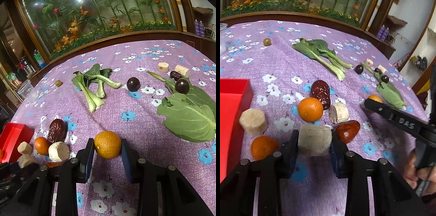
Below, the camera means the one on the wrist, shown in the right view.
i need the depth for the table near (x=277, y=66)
~22 centimeters
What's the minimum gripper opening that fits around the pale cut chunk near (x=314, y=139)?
~3 centimeters
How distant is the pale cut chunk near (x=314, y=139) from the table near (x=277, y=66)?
~18 centimeters
